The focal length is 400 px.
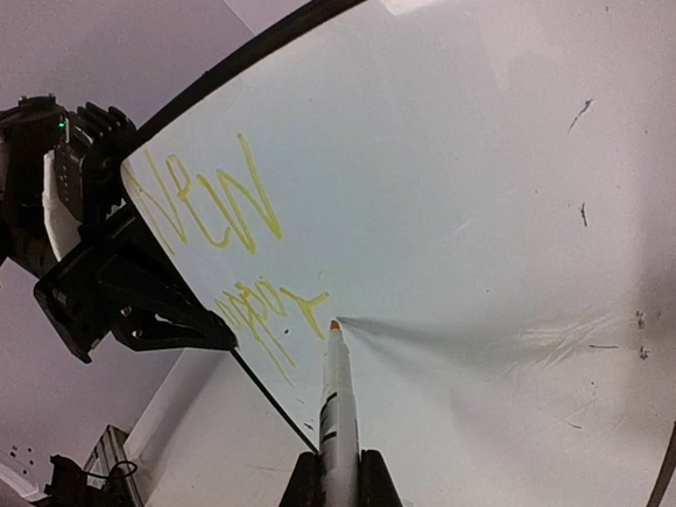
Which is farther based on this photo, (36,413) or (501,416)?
(36,413)

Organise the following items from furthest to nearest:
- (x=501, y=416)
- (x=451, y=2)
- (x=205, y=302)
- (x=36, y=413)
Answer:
(x=36, y=413) > (x=205, y=302) > (x=501, y=416) > (x=451, y=2)

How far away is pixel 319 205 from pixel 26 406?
2.416ft

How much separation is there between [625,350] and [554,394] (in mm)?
30

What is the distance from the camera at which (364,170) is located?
96 mm

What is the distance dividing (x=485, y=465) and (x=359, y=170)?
140 mm

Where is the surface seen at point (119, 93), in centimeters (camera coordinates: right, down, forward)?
(-36.4, -26.8, 56.8)

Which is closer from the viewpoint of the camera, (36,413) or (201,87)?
(201,87)

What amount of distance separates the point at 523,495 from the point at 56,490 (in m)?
0.54

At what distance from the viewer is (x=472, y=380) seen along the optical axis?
0.12m

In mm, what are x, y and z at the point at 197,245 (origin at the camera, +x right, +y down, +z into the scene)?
(-58, -4, 160)

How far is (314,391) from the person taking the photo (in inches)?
7.33

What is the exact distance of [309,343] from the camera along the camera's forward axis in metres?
0.16

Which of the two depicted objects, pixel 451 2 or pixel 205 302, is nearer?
pixel 451 2

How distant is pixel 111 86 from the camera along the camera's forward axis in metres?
0.56

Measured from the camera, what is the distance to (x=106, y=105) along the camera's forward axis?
0.56m

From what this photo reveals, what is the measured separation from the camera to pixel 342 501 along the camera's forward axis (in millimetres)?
75

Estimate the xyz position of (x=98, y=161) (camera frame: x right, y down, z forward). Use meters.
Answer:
(-0.101, -0.039, 0.147)

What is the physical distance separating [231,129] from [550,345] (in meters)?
0.11

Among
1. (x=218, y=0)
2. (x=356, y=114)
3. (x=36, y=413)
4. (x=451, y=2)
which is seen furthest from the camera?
(x=218, y=0)

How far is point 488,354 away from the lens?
0.366 ft

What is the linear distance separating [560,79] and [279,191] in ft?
0.26

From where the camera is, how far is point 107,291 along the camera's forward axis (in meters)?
0.18
